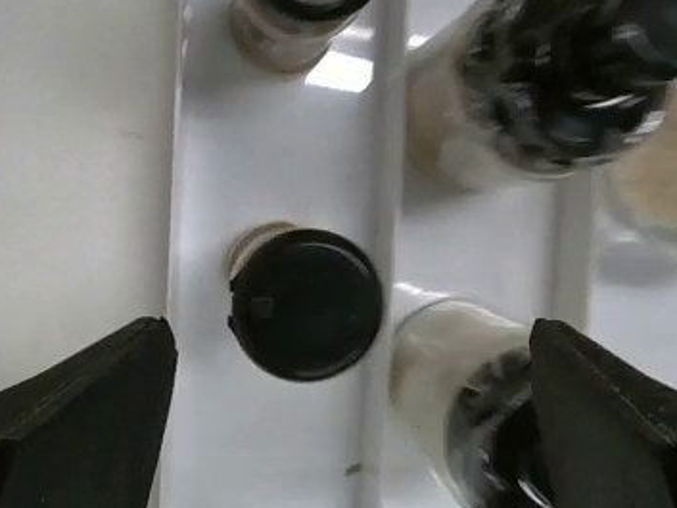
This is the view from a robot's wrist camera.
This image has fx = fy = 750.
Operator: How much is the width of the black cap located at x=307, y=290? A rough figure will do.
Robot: 0.04 m wide.
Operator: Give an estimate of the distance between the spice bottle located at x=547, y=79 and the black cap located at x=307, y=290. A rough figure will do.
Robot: Roughly 0.08 m in a straight line.
